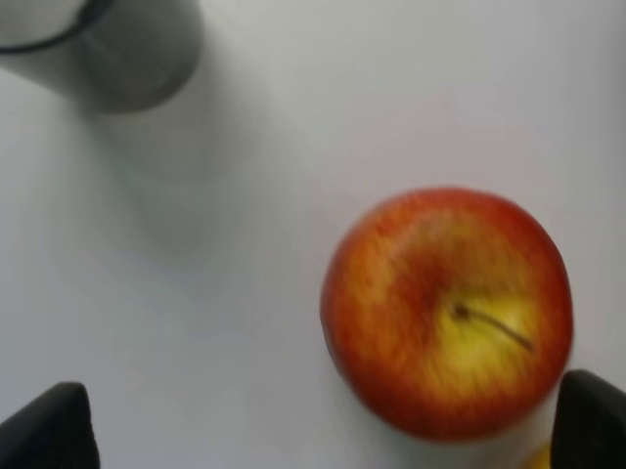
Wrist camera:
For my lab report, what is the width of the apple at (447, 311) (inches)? 2.8in
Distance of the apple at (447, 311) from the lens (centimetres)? 16.8cm
